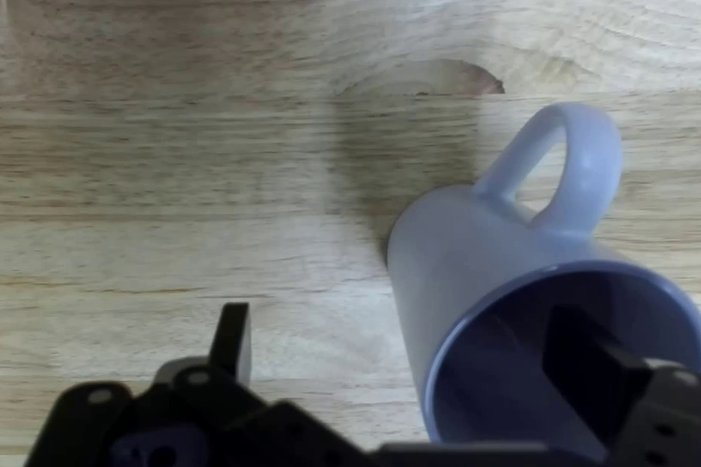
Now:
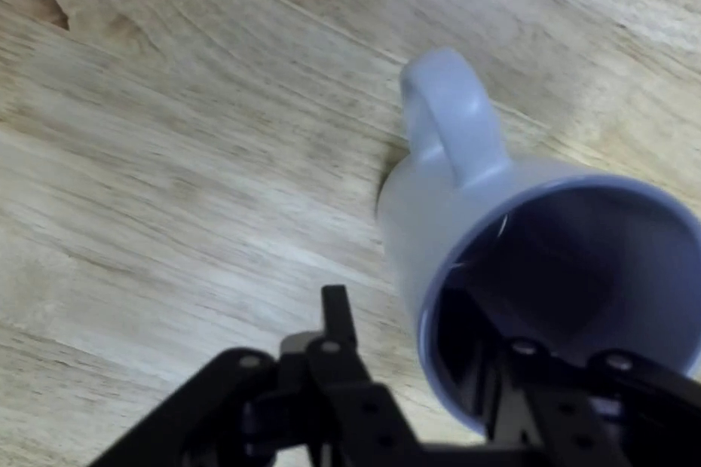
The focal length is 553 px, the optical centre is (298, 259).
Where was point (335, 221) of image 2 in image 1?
out of view
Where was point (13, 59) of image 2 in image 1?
[459, 141]
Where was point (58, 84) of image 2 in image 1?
[502, 145]
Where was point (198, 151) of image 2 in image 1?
[646, 148]
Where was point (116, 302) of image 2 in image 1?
hidden
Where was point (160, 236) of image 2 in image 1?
[622, 242]
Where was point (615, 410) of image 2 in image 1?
on the gripper
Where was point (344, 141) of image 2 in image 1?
out of view
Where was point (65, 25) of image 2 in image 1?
[500, 90]
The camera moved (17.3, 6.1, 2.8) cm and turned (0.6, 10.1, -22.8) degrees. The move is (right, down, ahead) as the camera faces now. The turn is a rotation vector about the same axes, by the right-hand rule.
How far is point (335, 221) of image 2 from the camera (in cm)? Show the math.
Same point in image 1: out of view, so can't triangulate
Estimated depth: about 27.7 cm
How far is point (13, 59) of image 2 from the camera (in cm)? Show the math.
Same point in image 1: (459, 141)
Lens distortion: small
Without the rotation = (459, 141) rotated by (-0.6, -10.1, 22.8) degrees = (390, 201)
Shift in x = 390 - 13 = 377 px
Pixels from centre = 390 - 298 = 92 px
Depth = (focal length * move right - pixels from centre * move ahead) / shift = (553 * 17.3 - 92 * 2.8) / 377 = (9566.9 - 257.6) / 377 = 9309.3 / 377 = 24.7 cm
